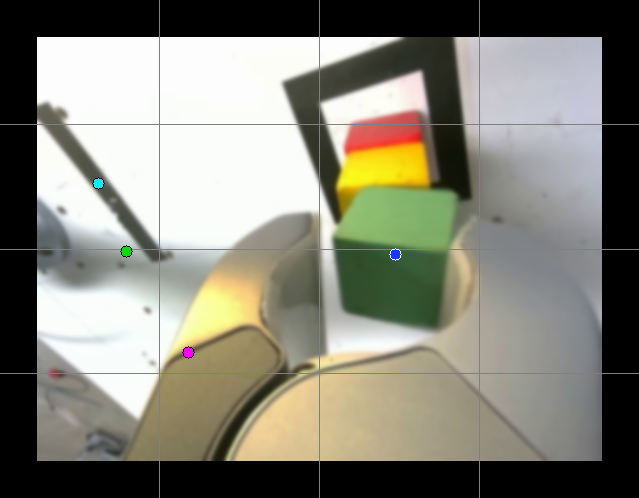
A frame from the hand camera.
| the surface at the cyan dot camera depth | 28.3 cm. |
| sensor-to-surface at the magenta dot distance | 7.1 cm. |
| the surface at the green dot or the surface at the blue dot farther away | The surface at the green dot. |
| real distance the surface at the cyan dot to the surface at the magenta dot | 27.3 cm. |
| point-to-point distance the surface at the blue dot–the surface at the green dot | 30.6 cm. |
